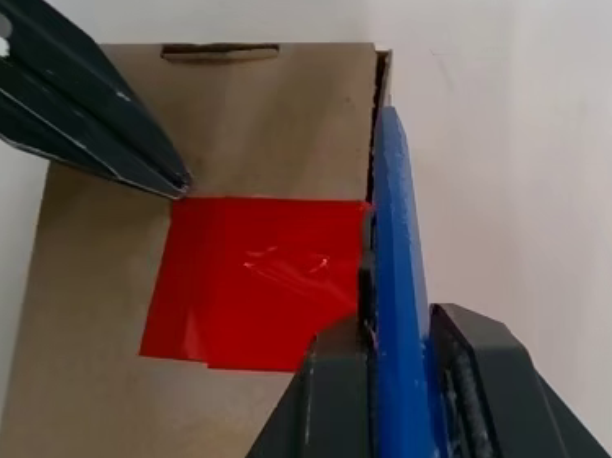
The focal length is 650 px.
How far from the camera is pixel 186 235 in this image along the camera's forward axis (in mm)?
171

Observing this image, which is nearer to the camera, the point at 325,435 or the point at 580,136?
the point at 325,435

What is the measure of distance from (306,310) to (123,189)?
61mm

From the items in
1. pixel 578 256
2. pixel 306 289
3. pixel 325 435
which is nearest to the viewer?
pixel 325 435

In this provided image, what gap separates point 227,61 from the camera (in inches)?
7.41

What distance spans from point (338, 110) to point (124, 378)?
0.089 metres

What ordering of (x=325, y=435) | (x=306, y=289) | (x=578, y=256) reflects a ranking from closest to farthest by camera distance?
(x=325, y=435) < (x=306, y=289) < (x=578, y=256)

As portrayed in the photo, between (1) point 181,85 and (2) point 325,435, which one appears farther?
(1) point 181,85

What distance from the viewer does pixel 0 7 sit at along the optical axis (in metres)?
0.159

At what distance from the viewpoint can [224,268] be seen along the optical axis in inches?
6.56

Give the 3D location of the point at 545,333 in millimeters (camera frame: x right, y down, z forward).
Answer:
(79, 34, 204)

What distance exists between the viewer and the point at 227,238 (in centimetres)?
16.9

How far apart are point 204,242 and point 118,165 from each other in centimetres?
2.9

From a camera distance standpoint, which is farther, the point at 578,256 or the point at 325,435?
the point at 578,256

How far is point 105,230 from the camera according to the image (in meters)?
0.176

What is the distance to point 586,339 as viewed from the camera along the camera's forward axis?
20.0 centimetres

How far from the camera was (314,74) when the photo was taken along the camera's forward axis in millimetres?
182

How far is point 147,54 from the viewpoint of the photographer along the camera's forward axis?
0.633 feet

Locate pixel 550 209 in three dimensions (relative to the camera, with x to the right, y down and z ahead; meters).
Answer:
(0.085, -0.007, 0.217)

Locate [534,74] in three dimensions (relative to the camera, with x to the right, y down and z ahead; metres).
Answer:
(0.084, -0.057, 0.234)

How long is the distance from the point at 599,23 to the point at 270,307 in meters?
0.171

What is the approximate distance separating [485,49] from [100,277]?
16.0 centimetres

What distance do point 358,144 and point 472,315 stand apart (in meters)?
0.096
